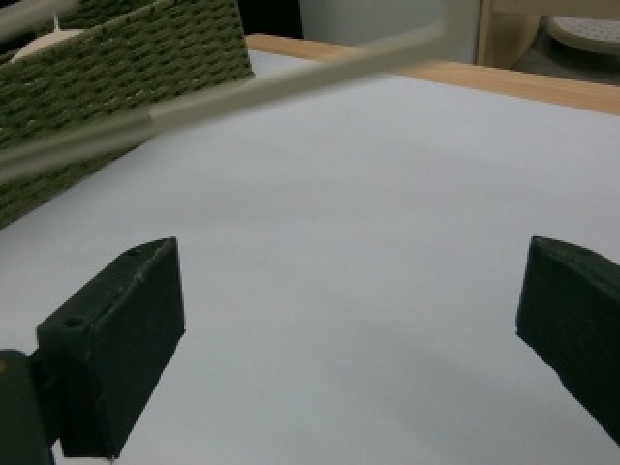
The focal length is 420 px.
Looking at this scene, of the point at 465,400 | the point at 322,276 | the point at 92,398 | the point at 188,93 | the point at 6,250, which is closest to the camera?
the point at 92,398

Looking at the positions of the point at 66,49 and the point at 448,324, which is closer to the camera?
the point at 448,324

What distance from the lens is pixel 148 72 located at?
0.44m

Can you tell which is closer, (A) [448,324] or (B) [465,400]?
(B) [465,400]

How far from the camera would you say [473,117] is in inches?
15.60

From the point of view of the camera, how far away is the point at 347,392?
0.23m

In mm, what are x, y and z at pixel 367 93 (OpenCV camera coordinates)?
(63, -152, 462)

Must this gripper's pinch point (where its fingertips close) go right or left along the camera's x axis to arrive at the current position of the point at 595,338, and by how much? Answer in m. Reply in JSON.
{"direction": "right", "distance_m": 0.043}

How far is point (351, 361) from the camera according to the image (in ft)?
0.78

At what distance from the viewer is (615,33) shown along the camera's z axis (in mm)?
1527

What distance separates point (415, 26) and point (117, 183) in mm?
1421

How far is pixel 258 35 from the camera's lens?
0.68m

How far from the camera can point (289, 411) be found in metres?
0.22

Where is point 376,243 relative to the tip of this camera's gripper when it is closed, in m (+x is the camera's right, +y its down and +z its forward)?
(0.038, 0.001, 0.188)

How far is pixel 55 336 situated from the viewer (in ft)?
0.20

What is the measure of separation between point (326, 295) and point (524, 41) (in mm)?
1870

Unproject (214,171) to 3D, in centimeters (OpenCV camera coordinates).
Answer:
(-9.1, -5.8, 40.0)

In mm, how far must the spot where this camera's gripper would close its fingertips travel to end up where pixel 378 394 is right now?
137

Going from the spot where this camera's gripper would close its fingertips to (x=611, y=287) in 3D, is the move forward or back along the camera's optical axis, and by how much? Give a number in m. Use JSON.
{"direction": "back", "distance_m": 0.038}

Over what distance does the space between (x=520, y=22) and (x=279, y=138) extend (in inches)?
62.99

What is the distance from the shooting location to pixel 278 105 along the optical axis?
0.47m

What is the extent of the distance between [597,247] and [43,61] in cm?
45.4

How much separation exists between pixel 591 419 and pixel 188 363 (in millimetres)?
213

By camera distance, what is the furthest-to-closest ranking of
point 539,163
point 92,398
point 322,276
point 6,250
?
point 6,250, point 539,163, point 322,276, point 92,398

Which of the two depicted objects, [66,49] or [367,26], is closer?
[66,49]

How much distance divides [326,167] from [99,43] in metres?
0.24

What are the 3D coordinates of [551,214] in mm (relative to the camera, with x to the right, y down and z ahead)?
(169, -13, 293)
